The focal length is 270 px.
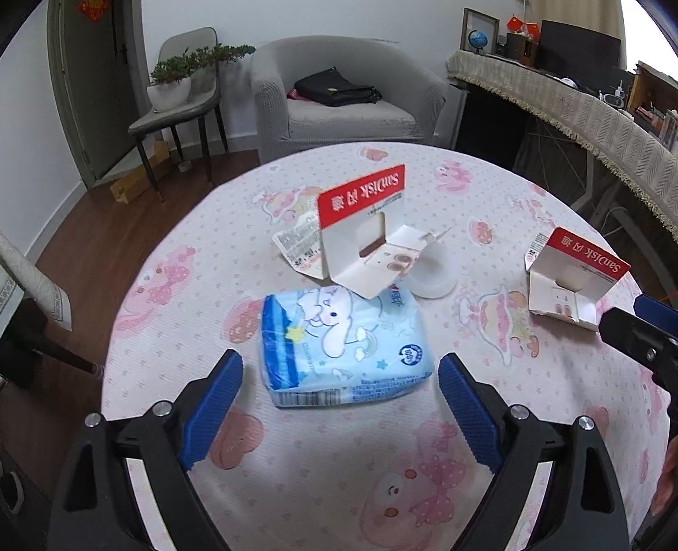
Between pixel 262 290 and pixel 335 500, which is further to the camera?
pixel 262 290

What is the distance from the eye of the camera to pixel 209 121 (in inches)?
49.34

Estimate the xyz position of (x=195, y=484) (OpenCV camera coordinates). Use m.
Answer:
(-0.065, 0.094, 0.082)

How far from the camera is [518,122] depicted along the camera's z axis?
109.9 cm

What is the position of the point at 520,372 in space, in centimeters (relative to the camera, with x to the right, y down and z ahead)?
(10.2, 5.4, 12.1)

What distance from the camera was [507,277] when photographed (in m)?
0.167

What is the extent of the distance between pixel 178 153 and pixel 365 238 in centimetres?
166.9

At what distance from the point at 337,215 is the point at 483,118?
1485 millimetres

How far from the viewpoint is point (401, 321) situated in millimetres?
126

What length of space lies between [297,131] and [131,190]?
1.069 meters

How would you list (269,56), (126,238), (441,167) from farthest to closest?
(126,238) → (269,56) → (441,167)

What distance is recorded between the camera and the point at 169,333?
0.432 feet

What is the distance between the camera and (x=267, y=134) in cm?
81.7

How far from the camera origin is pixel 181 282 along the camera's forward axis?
0.155 m

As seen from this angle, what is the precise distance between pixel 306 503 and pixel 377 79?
1.360 metres

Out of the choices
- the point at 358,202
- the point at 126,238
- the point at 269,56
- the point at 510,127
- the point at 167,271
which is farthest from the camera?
the point at 510,127

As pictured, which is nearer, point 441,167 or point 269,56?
point 441,167

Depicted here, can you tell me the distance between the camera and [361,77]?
1.036 meters

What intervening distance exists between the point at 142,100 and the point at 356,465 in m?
3.099

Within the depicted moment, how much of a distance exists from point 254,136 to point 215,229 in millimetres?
1495

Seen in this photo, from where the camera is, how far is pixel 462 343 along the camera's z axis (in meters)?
0.134

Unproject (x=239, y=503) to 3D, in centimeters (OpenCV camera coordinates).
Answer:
(-4.3, 9.8, 7.9)

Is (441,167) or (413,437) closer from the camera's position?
(413,437)
